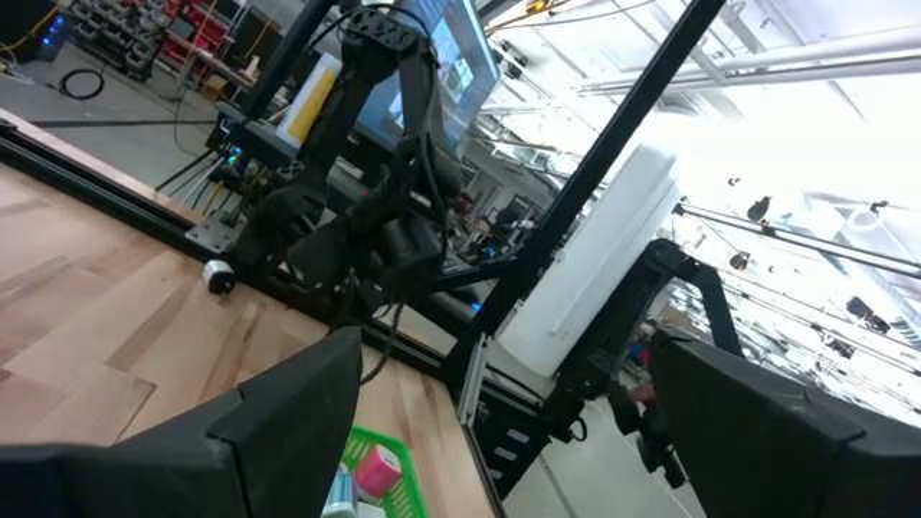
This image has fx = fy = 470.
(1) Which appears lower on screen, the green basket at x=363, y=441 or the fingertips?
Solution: The green basket at x=363, y=441.
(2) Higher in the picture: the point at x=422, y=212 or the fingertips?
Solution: The point at x=422, y=212.
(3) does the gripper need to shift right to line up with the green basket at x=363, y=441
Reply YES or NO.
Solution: NO.
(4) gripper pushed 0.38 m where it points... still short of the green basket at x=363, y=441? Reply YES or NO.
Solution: NO.
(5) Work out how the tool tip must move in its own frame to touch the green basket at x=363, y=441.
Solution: 0.098 m left / 0.225 m down / 0.228 m forward.
